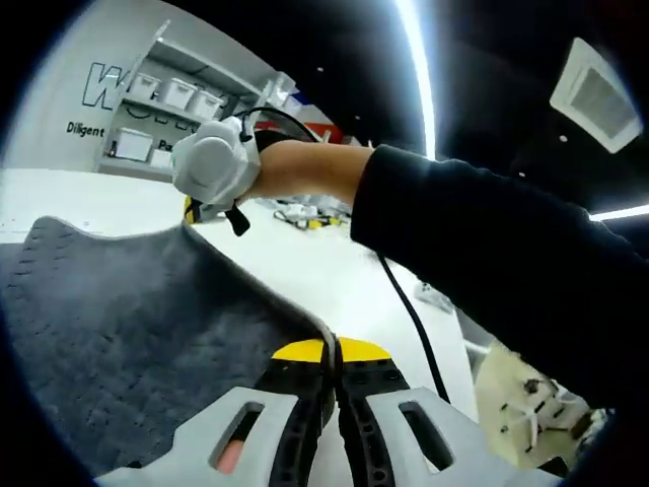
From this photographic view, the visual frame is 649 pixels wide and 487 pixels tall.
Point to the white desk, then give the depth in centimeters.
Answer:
(304,274), 43.2 centimeters

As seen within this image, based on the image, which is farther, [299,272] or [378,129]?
[378,129]

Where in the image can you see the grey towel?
(142, 335)

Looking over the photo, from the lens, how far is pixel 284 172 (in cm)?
19.0

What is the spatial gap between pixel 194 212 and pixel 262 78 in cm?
309.2

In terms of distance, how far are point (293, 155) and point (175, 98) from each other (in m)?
2.002

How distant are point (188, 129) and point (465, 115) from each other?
152.31 inches

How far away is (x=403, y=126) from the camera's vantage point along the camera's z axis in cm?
356.4

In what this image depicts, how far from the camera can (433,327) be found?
38.8 centimetres

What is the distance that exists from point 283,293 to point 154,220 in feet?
1.090

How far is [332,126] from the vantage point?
4.327 metres

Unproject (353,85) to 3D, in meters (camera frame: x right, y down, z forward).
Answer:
(0.392, -2.478, 2.718)

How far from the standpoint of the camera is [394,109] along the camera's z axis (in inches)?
120.47

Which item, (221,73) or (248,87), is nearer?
(221,73)

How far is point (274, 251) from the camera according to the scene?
50.0 centimetres

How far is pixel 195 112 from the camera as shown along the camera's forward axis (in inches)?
56.11

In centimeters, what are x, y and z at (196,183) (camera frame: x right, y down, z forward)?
(-10.8, -4.9, 14.7)

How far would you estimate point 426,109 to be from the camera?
2244 mm

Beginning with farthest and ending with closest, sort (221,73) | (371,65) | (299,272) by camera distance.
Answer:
(371,65)
(221,73)
(299,272)
